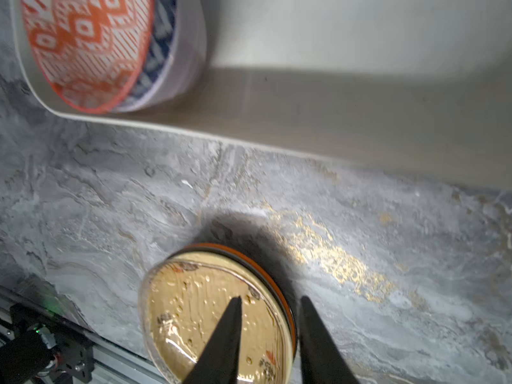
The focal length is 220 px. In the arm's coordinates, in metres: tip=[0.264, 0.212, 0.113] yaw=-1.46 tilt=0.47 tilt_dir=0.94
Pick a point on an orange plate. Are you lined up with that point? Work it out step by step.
Orange plate: at (260, 269)
Spot straight below the gripper: (309, 228)
Offset right in the image ≈ -0.037 m
Offset up in the image ≈ -0.030 m
Image right, in the arm's axes = (cos(yaw), sin(yaw)) = (cos(-1.46), sin(-1.46)) = (0.111, -0.994)
Image up, in the arm's axes = (-sin(yaw), cos(yaw)) = (0.994, 0.111)
Move = offset right × image right + offset up × image up = -0.037 × (0.111, -0.994) + (-0.030) × (0.994, 0.111) = (-0.034, 0.033) m
Target = tip + move = (0.264, 0.212) + (-0.034, 0.033) = (0.230, 0.245) m
Distance to move = √((-0.034)² + 0.033²) = 0.047 m
Lined up (within 0.02 m)? 0.047 ≥ 0.02, so no
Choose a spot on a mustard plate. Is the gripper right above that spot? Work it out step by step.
Mustard plate: at (189, 306)
Spot straight below the gripper: (309, 228)
Offset right in the image ≈ -0.111 m
Offset up in the image ≈ -0.079 m
Image right, in the arm's axes = (cos(yaw), sin(yaw)) = (cos(-1.46), sin(-1.46)) = (0.111, -0.994)
Image up, in the arm's axes = (-sin(yaw), cos(yaw)) = (0.994, 0.111)
Move = offset right × image right + offset up × image up = -0.111 × (0.111, -0.994) + (-0.079) × (0.994, 0.111) = (-0.091, 0.102) m
Target = tip + move = (0.264, 0.212) + (-0.091, 0.102) = (0.173, 0.314) m
Distance to move = √((-0.091)² + 0.102²) = 0.137 m
Lined up (within 0.02 m)? 0.137 ≥ 0.02, so no
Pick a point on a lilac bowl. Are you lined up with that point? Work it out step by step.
Lilac bowl: at (186, 66)
Spot straight below the gripper: (309, 228)
Offset right in the image ≈ -0.075 m
Offset up in the image ≈ 0.116 m
Image right, in the arm's axes = (cos(yaw), sin(yaw)) = (cos(-1.46), sin(-1.46)) = (0.111, -0.994)
Image up, in the arm's axes = (-sin(yaw), cos(yaw)) = (0.994, 0.111)
Move = offset right × image right + offset up × image up = -0.075 × (0.111, -0.994) + 0.116 × (0.994, 0.111) = (0.107, 0.087) m
Target = tip + move = (0.264, 0.212) + (0.107, 0.087) = (0.371, 0.299) m
Distance to move = √(0.107² + 0.087²) = 0.138 m
Lined up (within 0.02 m)? 0.138 ≥ 0.02, so no
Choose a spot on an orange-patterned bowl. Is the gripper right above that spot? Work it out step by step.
Orange-patterned bowl: at (83, 50)
Spot straight below the gripper: (309, 228)
Offset right in the image ≈ -0.166 m
Offset up in the image ≈ 0.136 m
Image right, in the arm's axes = (cos(yaw), sin(yaw)) = (cos(-1.46), sin(-1.46)) = (0.111, -0.994)
Image up, in the arm's axes = (-sin(yaw), cos(yaw)) = (0.994, 0.111)
Move = offset right × image right + offset up × image up = -0.166 × (0.111, -0.994) + 0.136 × (0.994, 0.111) = (0.117, 0.180) m
Target = tip + move = (0.264, 0.212) + (0.117, 0.180) = (0.381, 0.392) m
Distance to move = √(0.117² + 0.180²) = 0.215 m
Lined up (within 0.02 m)? 0.215 ≥ 0.02, so no
